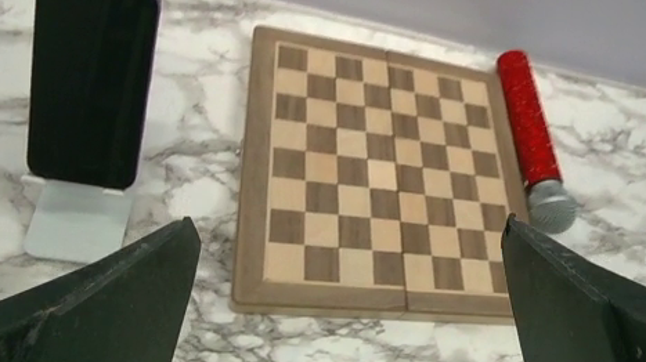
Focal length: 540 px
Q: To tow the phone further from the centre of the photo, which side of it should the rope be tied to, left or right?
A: Left.
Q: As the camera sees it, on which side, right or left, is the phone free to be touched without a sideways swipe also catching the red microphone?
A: Left.
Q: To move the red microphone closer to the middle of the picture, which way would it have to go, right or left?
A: Left.
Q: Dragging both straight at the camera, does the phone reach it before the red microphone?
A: Yes.
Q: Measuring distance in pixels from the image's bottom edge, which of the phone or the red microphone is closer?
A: The red microphone.
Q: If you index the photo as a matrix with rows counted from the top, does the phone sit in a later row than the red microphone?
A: No.
